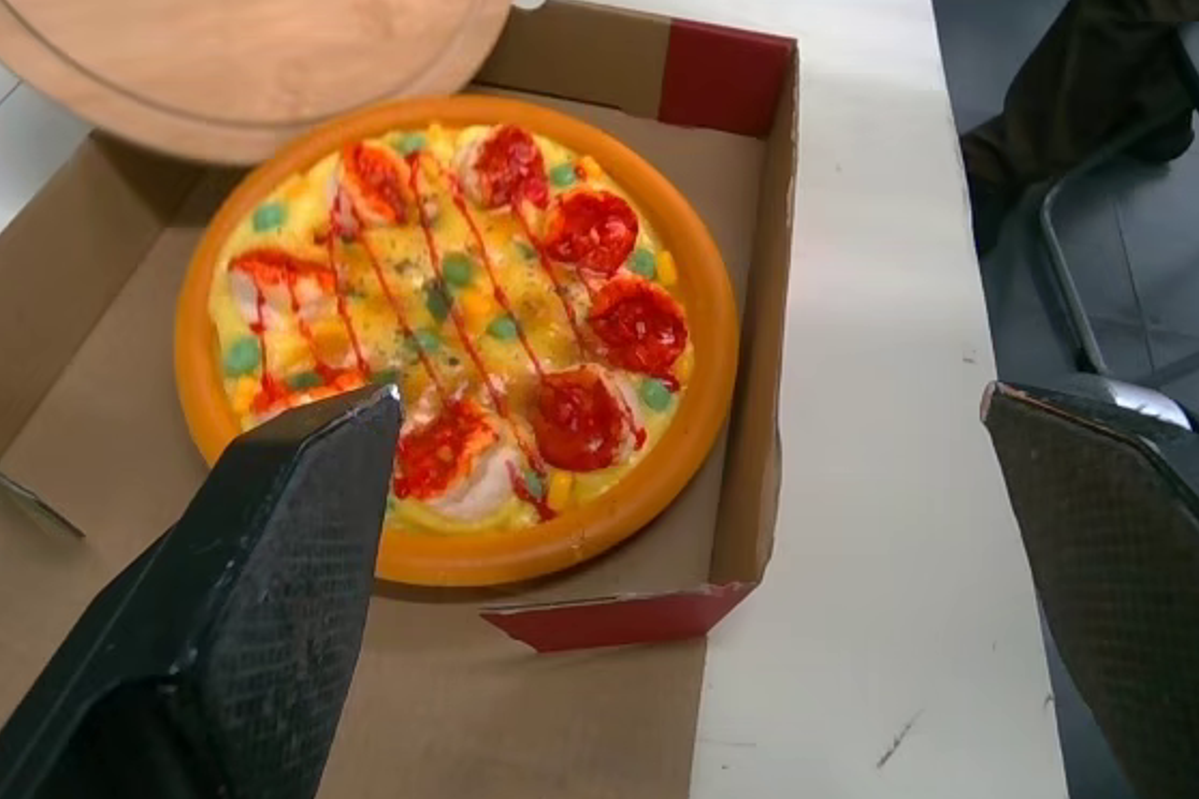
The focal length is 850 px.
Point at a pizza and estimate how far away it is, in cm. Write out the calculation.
Pixel: (463, 265)
Endpoints: (221, 371), (679, 291)
Size in the image = sqrt((679 - 221)^2 + (371 - 291)^2) = 465 px
Real size ≈ 13.5 cm
Depth = focal length * real size / size in the image = 850 * 13.5 / 465 = 24.7 cm
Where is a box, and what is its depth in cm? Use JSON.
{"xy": [473, 739], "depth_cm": 20.0}
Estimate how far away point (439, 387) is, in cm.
24.0
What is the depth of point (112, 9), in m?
0.258
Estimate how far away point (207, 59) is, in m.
0.273
